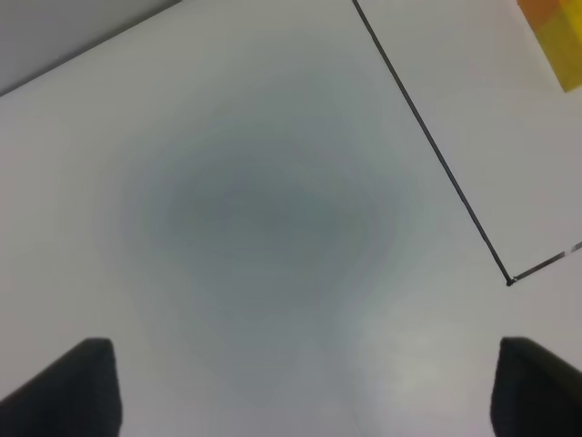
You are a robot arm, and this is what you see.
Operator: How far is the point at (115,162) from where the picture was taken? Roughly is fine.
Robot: 0.35 meters
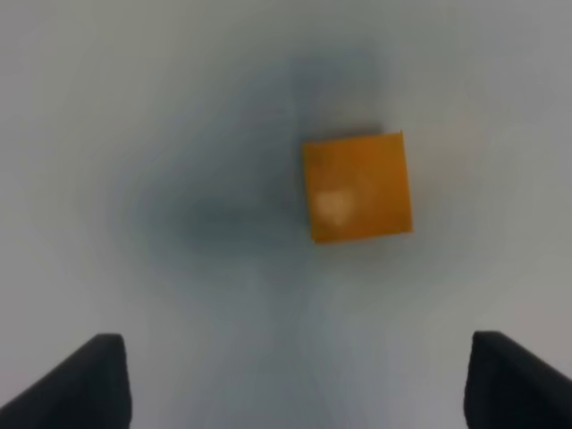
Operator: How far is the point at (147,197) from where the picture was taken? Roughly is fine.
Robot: 0.26 meters
